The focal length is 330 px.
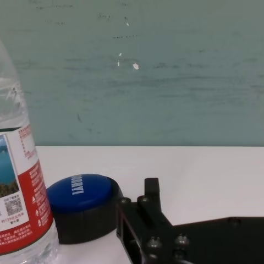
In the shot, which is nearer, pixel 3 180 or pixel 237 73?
pixel 3 180

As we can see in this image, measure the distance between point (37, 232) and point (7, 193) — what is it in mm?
41

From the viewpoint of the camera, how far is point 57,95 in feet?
1.771

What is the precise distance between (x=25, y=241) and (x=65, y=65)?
1.091ft

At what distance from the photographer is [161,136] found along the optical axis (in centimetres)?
51.0

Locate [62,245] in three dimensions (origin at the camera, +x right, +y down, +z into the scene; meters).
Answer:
(-0.063, 0.102, 0.301)

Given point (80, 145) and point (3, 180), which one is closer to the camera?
point (3, 180)

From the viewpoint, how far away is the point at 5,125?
0.221 m

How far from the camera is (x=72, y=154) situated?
0.523 m

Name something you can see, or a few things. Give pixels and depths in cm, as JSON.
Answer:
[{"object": "button", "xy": [79, 193], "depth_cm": 30.9}]

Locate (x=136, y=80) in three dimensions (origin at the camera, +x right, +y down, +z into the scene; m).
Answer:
(0.006, -0.077, 0.492)

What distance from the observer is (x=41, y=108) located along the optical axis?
0.558 m

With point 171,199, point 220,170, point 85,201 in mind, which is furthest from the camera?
point 220,170

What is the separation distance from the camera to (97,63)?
50.2cm

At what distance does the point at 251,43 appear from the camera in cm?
42.9

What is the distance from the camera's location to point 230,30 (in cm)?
43.2

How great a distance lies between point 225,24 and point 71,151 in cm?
29.5

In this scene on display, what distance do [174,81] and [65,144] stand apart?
0.218m
